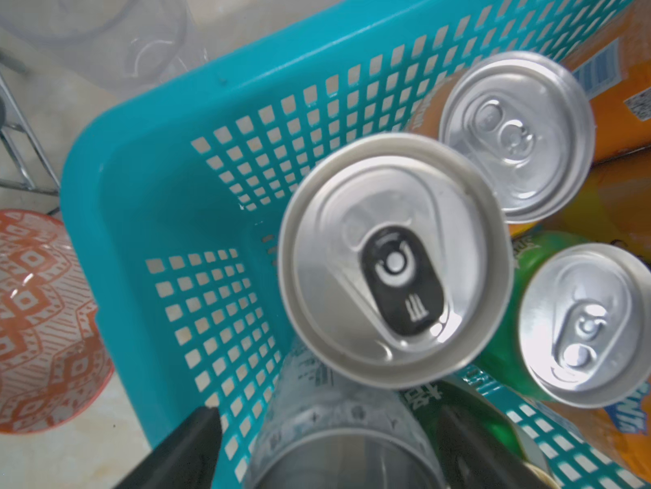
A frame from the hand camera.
> For alignment with the tall silver-white can at x=395, y=254, how should the TCP move across and up or down in its own frame?
1.7 centimetres right, 6.0 centimetres up
> From this vantage point, how far off is the orange-patterned bowl at x=6, y=317?
18.0 centimetres
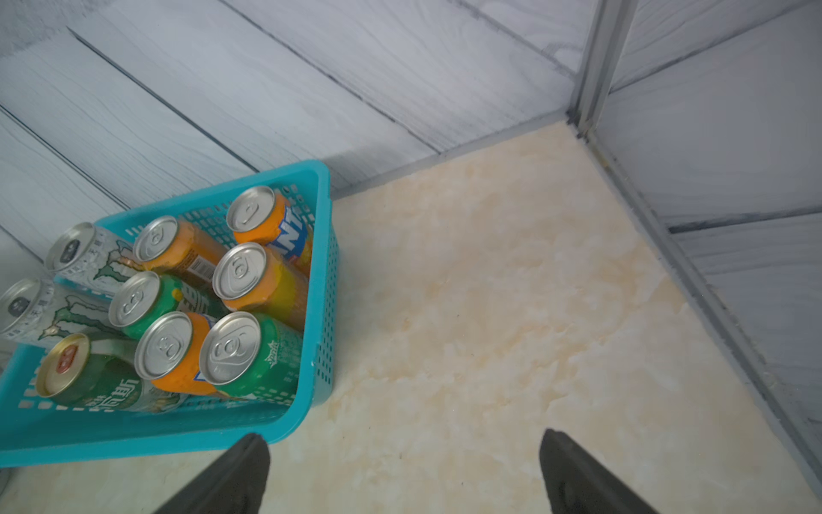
> From this vantage point, how far off is the teal basket at x=324, y=289?
25.4 centimetres
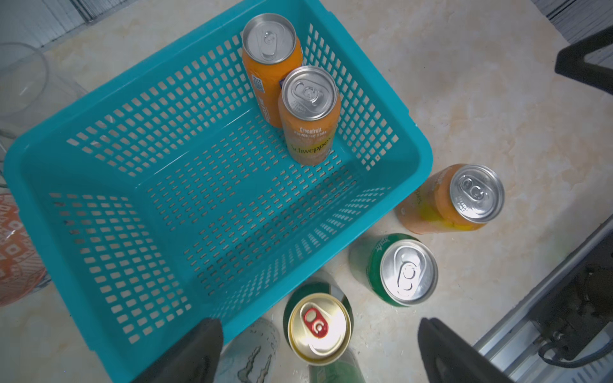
> From this vantage point, how far off is the basket at x=427, y=155?
21.5 centimetres
